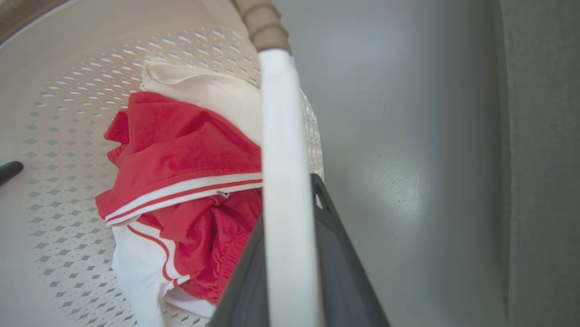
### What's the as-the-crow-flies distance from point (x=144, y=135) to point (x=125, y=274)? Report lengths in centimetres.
roughly 11.6 cm

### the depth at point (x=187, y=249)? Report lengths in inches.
6.5 in.

